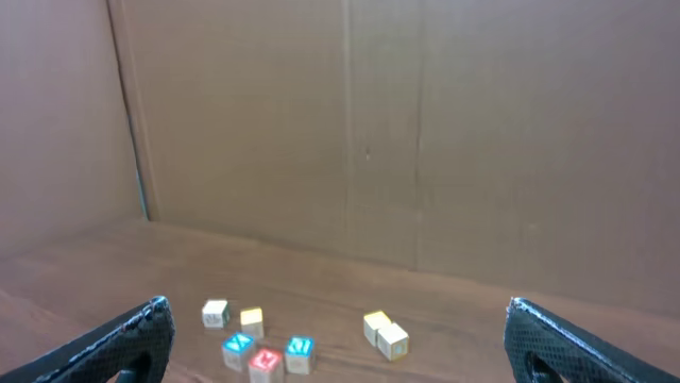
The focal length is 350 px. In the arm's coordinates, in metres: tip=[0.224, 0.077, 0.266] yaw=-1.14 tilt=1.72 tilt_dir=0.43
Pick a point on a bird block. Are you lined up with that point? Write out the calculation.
Bird block: at (239, 345)
Going straight down, the gripper lands: below the image
Offset right in the image: about -0.139 m
Offset up in the image: about 0.293 m
Image right, in the arm's axes = (cos(yaw), sin(yaw)) = (cos(-1.14), sin(-1.14)) = (0.418, -0.909)
Image up, in the arm's axes = (-sin(yaw), cos(yaw)) = (0.909, 0.418)
Move = offset right * image right + offset up * image up = -0.139 * (0.418, -0.909) + 0.293 * (0.909, 0.418) = (0.208, 0.249) m
Target = tip + move = (0.224, 0.077) + (0.208, 0.249) = (0.432, 0.326) m
Length of the move = sqrt(0.208^2 + 0.249^2) = 0.324 m
Lined up (within 0.02 m)? 0.324 >= 0.02, so no
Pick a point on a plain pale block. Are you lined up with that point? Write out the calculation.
Plain pale block: at (376, 319)
Going straight down, the gripper lands: below the image
Offset right in the image: about 0.044 m
Offset up in the image: about 0.340 m
Image right, in the arm's axes = (cos(yaw), sin(yaw)) = (cos(-1.14), sin(-1.14)) = (0.418, -0.909)
Image up, in the arm's axes = (-sin(yaw), cos(yaw)) = (0.909, 0.418)
Move = offset right * image right + offset up * image up = 0.044 * (0.418, -0.909) + 0.340 * (0.909, 0.418) = (0.327, 0.102) m
Target = tip + move = (0.224, 0.077) + (0.327, 0.102) = (0.551, 0.179) m
Length of the move = sqrt(0.327^2 + 0.102^2) = 0.343 m
Lined up (within 0.02 m)? 0.343 >= 0.02, so no
